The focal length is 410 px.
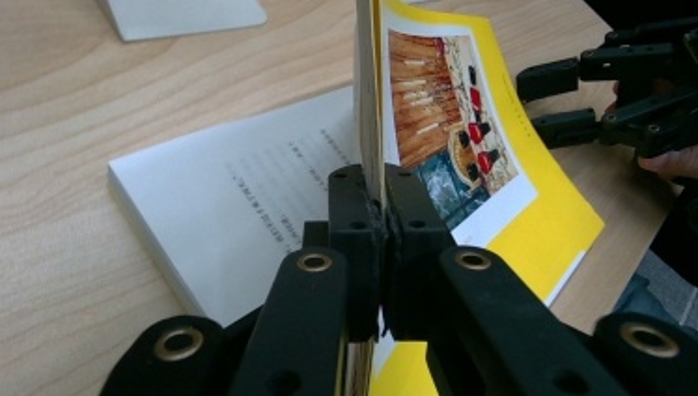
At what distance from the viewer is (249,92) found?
20.3 cm

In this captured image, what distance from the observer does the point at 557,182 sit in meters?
0.244

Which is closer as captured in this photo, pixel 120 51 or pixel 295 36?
pixel 120 51

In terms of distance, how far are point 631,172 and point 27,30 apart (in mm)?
384

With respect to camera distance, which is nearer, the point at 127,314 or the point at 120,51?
the point at 127,314

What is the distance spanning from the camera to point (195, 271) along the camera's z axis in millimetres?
148

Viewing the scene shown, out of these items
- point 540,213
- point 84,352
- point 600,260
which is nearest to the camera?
point 84,352

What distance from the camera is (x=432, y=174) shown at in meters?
0.191

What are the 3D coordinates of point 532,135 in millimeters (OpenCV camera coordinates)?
(114, -39, 254)

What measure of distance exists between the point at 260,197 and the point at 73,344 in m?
0.084

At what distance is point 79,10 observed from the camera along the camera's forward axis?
18.5cm

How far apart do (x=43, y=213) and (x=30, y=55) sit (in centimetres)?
7.4

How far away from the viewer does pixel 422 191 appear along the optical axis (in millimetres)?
105

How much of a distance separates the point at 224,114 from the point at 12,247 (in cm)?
9.7

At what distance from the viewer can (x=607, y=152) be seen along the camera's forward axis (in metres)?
0.314

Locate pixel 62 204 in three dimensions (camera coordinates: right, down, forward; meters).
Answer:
(-0.101, 0.002, 0.140)

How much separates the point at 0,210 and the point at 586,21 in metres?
0.549

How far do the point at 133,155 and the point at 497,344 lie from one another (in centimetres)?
15.1

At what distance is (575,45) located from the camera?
41.8 centimetres

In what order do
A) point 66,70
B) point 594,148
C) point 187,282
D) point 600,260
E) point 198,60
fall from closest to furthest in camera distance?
point 187,282, point 66,70, point 198,60, point 600,260, point 594,148

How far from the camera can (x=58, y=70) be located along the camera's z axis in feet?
0.545

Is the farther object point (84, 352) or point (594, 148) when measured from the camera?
point (594, 148)

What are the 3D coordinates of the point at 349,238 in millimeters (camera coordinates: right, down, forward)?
(0, 9, 86)
